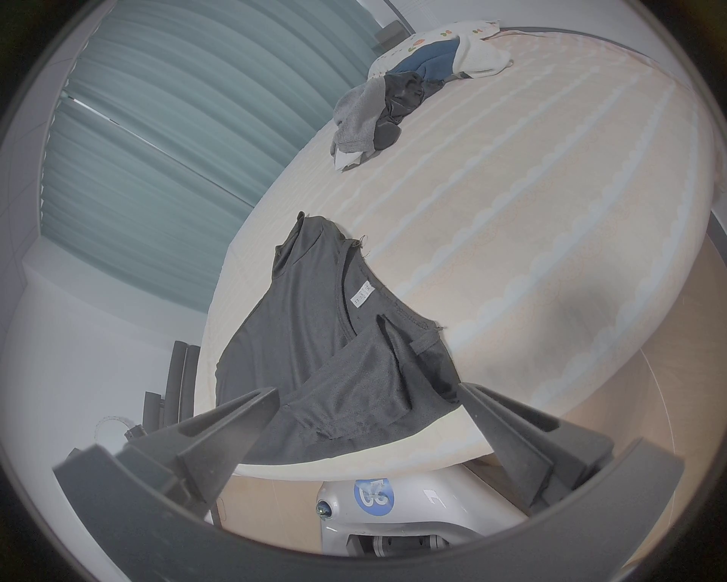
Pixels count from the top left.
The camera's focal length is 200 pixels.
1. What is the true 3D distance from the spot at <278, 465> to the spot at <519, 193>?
The distance is about 470 mm.
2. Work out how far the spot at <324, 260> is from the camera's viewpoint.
That's 310 mm.
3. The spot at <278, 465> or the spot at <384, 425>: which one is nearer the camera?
Should be the spot at <384, 425>.
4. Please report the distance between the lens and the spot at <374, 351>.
Looks like 181 mm.
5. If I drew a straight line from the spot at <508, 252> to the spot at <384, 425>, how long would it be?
The distance is about 186 mm.
